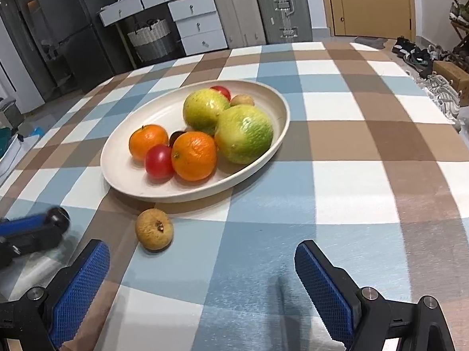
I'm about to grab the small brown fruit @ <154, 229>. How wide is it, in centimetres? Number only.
3.0

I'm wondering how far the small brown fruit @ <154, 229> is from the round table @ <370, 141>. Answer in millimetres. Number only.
227

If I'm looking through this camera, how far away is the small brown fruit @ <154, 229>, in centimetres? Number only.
17.8

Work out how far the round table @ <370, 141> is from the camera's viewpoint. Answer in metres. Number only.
0.210

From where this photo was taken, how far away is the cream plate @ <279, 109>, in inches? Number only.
10.0

